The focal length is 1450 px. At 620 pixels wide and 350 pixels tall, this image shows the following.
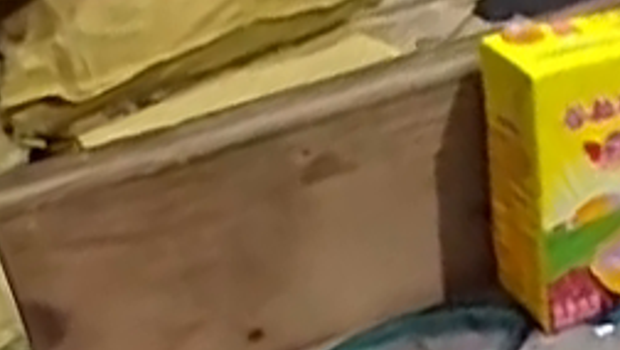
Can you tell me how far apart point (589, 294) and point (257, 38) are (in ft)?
3.231

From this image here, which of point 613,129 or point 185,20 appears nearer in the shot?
point 613,129

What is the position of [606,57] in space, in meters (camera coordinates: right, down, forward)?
(0.103, -0.040, 0.497)

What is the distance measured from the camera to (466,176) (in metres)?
0.561

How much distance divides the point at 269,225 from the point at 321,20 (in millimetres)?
1019

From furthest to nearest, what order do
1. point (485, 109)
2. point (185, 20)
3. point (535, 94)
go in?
point (185, 20)
point (485, 109)
point (535, 94)

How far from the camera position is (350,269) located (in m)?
0.540

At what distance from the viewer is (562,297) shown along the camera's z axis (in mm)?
527

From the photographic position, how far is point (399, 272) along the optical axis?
0.547 metres

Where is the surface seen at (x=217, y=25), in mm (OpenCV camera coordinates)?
(-91, -148, 1448)

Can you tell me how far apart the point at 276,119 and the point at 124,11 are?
37.39 inches

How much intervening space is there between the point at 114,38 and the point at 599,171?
99.0 cm

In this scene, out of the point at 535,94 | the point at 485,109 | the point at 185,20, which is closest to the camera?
the point at 535,94

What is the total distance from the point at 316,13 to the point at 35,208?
1.039 meters

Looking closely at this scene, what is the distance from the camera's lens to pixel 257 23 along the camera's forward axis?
4.813ft

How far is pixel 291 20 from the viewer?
1.498 meters

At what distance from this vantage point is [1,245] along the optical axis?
503mm

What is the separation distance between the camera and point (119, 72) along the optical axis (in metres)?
1.482

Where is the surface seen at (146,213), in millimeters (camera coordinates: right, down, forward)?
(-56, 13, 509)

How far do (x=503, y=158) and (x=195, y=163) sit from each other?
0.363 ft

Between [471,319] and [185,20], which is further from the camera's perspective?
[185,20]

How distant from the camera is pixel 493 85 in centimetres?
51.6
